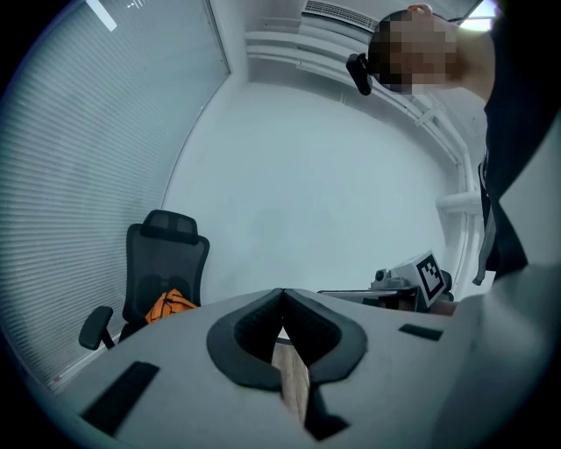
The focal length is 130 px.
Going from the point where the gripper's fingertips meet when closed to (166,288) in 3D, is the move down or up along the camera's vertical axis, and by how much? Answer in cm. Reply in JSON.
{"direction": "down", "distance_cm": 32.3}

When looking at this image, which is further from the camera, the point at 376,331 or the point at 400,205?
the point at 400,205

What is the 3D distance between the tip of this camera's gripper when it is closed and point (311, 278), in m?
1.037

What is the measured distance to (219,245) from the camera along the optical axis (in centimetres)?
102.2

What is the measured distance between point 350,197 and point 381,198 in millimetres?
359

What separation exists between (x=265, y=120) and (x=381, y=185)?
4.207 feet

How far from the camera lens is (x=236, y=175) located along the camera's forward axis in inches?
40.97

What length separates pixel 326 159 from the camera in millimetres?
1071

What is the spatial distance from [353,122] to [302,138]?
2.109 ft

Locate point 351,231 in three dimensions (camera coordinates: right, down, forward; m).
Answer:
(0.599, 0.074, 1.057)

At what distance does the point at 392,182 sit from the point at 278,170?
115.6 centimetres

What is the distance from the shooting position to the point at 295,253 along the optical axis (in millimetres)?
1038

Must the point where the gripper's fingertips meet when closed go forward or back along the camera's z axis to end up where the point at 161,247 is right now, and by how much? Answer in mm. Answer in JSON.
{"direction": "forward", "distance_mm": 521}

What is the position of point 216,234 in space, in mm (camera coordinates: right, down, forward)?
(-527, 92, 1023)

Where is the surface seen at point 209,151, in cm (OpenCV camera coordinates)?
(-65.6, -65.8, 103.2)

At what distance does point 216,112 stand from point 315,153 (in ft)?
3.236

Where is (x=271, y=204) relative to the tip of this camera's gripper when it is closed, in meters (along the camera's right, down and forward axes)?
(-0.087, -0.202, 0.936)

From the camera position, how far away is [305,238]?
1044mm

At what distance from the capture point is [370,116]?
1.106 meters

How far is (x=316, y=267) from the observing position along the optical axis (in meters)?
1.039

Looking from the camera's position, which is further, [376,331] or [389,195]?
[389,195]

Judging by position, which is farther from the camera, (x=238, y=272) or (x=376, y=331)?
(x=238, y=272)

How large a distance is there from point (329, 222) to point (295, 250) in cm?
35.8

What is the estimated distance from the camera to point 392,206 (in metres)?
1.078

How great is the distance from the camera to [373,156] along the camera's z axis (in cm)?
108.8
